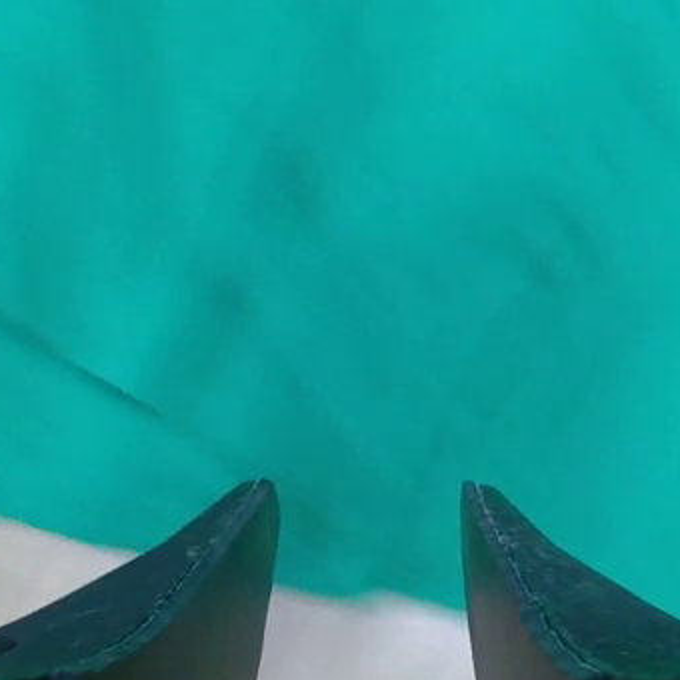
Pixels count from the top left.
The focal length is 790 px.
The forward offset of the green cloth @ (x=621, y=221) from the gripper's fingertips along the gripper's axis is 3 in.
